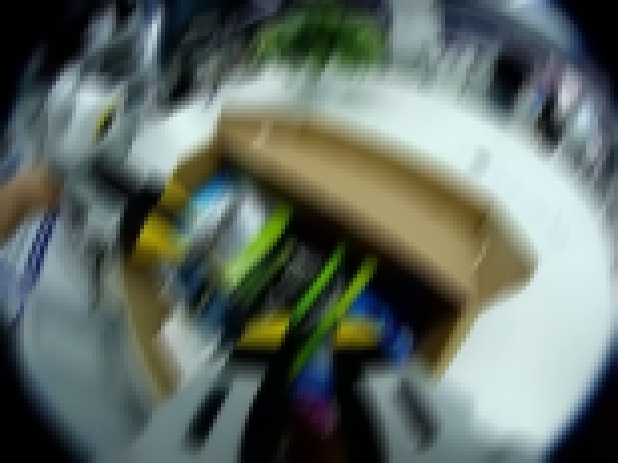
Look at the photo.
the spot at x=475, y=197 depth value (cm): 16.9
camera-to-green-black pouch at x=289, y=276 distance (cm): 13.5
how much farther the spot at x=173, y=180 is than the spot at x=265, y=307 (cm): 7.8
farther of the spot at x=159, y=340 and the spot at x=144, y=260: spot at x=144, y=260
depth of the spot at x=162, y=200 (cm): 16.2
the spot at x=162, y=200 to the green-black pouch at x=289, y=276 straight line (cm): 14.5
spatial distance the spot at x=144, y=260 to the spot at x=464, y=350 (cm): 33.0
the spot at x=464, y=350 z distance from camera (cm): 12.2
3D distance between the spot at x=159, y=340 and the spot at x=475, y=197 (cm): 31.8
